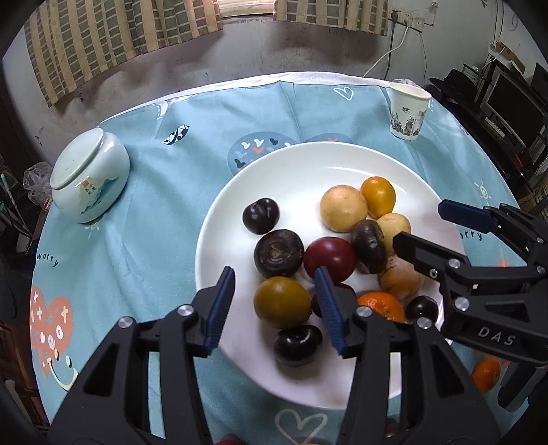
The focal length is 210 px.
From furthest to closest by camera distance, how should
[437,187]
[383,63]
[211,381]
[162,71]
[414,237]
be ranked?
[383,63]
[162,71]
[437,187]
[211,381]
[414,237]

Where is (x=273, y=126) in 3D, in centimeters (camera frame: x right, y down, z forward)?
(-0.1, -13.1, 28.6)

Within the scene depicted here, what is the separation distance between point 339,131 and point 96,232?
0.365 meters

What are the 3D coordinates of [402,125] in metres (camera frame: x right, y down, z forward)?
(0.202, -0.143, 0.262)

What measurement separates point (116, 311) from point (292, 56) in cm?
98.3

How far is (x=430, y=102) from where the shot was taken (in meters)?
0.349

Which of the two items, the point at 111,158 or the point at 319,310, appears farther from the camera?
the point at 111,158

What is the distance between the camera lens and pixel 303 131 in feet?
0.915

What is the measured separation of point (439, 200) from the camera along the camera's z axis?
17.9cm

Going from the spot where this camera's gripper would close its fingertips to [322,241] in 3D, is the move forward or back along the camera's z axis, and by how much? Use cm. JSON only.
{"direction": "forward", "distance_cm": 2.1}

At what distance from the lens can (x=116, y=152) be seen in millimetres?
211

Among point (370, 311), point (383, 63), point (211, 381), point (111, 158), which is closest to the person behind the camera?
point (370, 311)

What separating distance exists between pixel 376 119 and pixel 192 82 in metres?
0.785

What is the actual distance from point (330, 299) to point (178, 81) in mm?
967

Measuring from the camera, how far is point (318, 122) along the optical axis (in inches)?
11.44

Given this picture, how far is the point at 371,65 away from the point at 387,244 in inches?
40.25

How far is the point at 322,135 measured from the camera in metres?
0.275

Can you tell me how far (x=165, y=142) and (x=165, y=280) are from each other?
0.214m

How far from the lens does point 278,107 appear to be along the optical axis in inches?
12.14

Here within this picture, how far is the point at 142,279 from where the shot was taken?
0.172m

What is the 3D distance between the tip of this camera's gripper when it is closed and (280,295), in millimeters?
17

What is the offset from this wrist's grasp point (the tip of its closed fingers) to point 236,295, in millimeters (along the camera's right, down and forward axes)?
(-30, 29, 30)

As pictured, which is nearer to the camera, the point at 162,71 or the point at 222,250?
the point at 222,250

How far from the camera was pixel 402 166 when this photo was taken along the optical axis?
0.670 ft

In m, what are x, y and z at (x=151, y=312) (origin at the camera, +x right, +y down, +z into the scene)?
(-0.110, 0.086, 0.152)

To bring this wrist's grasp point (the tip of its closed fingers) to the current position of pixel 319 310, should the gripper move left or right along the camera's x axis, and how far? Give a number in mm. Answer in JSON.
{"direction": "right", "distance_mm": 32}

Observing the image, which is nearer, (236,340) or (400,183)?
(236,340)
